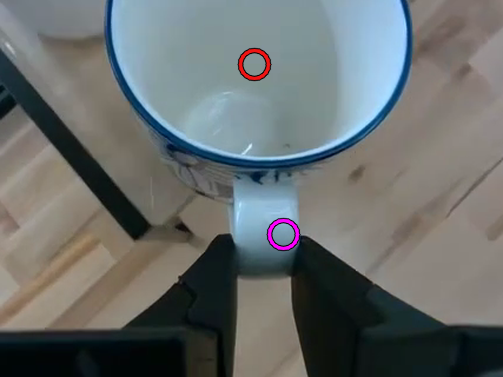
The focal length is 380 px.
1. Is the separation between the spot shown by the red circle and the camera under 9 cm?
no
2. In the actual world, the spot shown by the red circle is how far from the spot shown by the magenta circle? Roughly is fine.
8 cm
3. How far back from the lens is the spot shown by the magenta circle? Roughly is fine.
10 cm
